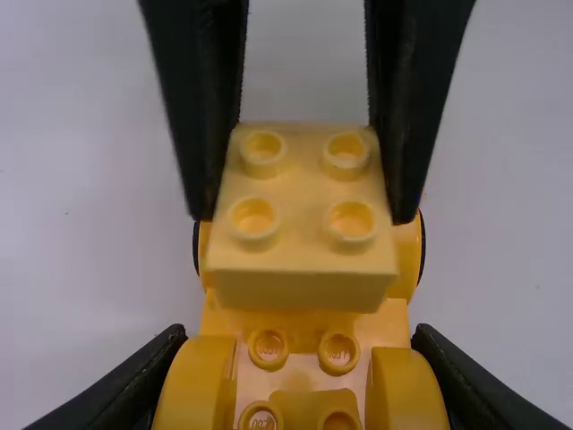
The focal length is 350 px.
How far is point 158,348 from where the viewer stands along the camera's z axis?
0.077m

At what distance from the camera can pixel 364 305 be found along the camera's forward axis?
7.0cm

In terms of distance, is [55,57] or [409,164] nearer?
[409,164]

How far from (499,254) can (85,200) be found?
0.483 feet

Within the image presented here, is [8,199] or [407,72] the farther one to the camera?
[8,199]

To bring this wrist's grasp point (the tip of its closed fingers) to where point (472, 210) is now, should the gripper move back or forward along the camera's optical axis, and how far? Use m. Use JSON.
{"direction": "forward", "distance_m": 0.032}

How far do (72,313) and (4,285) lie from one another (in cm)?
2.6

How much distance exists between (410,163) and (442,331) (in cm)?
6.7

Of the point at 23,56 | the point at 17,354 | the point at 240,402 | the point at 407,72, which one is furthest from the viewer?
the point at 23,56

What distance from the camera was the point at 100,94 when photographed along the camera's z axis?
0.155 metres

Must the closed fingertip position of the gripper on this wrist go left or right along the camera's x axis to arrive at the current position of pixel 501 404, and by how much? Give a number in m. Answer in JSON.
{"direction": "right", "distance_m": 0.033}

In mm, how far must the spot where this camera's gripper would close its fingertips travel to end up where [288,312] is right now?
14

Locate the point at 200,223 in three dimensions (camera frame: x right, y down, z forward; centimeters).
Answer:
(-2.4, 0.1, 8.9)

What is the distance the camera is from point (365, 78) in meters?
0.162

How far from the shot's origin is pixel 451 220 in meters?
0.124

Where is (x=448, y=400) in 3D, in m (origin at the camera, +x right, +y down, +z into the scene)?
(0.031, 0.037, 0.070)

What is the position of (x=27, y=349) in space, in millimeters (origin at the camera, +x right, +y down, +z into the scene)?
(-77, 38, 100)

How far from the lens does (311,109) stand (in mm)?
151

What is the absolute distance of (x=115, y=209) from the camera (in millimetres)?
125

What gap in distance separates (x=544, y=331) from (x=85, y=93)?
7.81 inches

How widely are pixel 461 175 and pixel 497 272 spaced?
4.0 centimetres

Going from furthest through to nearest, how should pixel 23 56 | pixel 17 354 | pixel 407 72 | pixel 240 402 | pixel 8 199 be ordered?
pixel 23 56, pixel 8 199, pixel 17 354, pixel 240 402, pixel 407 72

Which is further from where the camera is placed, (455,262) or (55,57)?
(55,57)

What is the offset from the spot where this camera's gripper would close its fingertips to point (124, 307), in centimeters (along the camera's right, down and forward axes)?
(-5.3, -0.7, 1.2)

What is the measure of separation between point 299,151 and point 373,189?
17mm

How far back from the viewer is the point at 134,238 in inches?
4.68

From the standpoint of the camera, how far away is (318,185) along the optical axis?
6.9cm
